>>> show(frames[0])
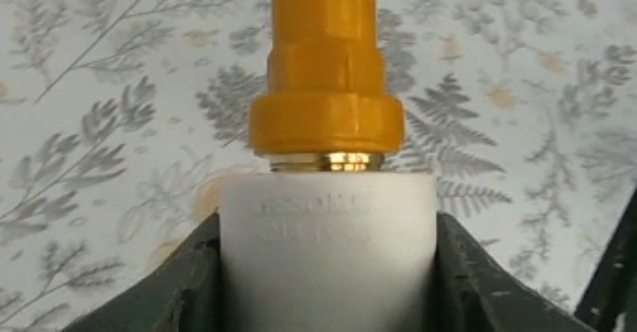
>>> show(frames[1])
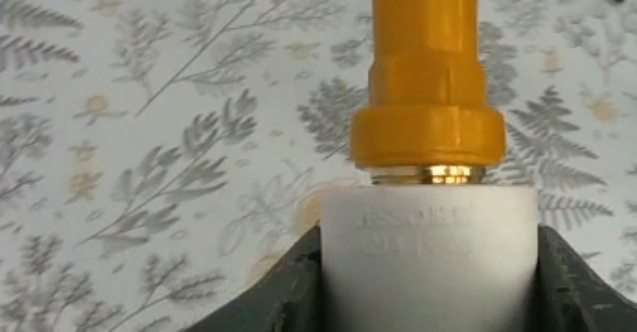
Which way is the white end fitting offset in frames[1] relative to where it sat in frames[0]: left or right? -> right
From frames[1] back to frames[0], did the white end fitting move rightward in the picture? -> no
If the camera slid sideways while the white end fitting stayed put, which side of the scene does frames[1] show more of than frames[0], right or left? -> left
